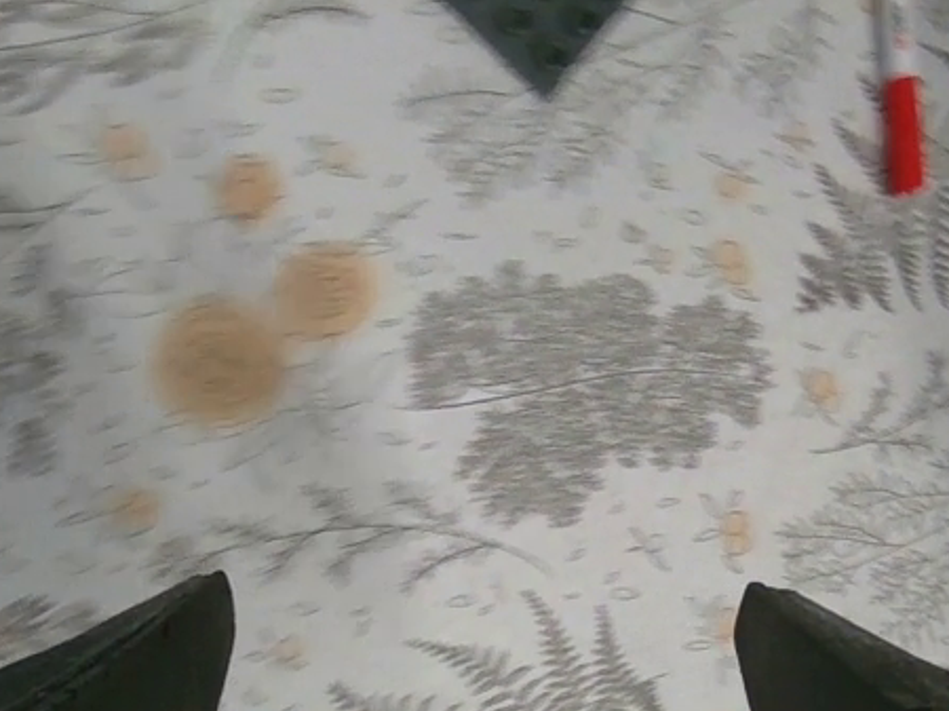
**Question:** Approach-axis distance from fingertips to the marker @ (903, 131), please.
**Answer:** 23.0 cm

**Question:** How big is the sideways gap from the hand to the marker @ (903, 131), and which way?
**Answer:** 15.0 cm to the right

